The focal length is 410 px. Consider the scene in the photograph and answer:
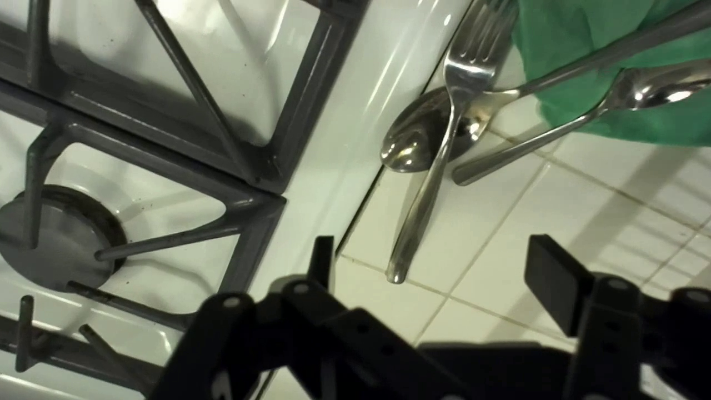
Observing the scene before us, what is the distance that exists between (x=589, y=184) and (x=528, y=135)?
5.1 centimetres

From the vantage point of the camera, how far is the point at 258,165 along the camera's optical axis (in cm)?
22.5

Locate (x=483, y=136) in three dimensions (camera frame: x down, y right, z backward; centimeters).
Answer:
(-3.6, 6.8, -22.2)

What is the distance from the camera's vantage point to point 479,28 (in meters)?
0.192

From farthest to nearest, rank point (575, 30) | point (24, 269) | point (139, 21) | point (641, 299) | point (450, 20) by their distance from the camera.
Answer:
point (24, 269) > point (139, 21) > point (450, 20) > point (575, 30) > point (641, 299)

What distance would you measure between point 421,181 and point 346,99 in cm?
6.4

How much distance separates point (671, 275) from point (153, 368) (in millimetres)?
405

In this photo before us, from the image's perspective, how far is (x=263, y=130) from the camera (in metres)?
0.263

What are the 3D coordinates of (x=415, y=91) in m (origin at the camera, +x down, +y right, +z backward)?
(-0.059, 0.030, -0.215)

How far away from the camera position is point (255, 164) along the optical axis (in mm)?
223

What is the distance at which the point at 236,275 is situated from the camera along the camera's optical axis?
0.284m

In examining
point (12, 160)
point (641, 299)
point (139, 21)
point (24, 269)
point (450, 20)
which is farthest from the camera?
point (24, 269)

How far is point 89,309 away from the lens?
0.342 metres

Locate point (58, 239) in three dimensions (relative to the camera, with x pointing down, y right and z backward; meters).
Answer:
(0.024, -0.206, -0.279)

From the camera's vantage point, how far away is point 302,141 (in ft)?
0.757

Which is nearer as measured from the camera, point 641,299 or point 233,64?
point 641,299

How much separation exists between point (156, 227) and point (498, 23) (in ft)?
0.872

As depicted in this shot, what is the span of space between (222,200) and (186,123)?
50 millimetres

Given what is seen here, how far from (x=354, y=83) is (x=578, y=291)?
0.146 metres

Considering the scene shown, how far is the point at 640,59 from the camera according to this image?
18.3cm

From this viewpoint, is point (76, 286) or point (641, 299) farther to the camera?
point (76, 286)

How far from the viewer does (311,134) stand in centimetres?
23.2
